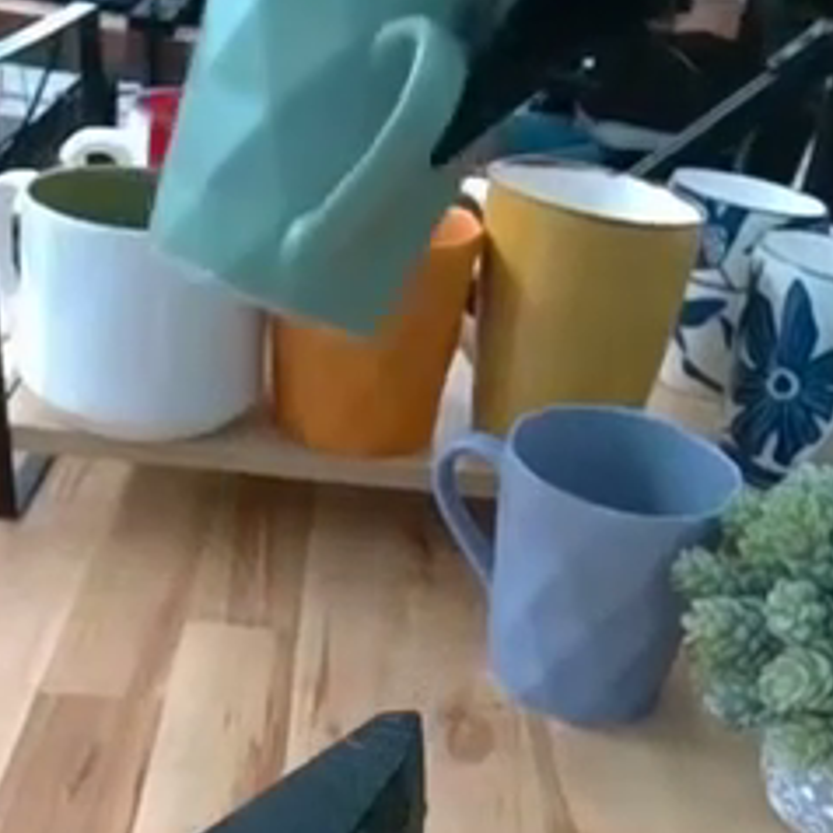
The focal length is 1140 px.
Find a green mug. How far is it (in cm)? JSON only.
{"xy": [306, 190], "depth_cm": 30.2}
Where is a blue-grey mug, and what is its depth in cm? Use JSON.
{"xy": [593, 523], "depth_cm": 38.7}
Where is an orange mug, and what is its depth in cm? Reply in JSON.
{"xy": [351, 383], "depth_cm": 47.5}
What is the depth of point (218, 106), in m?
0.301
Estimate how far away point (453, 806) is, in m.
0.389
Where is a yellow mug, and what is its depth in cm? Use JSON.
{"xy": [593, 232], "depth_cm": 44.7}
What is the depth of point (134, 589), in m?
0.462
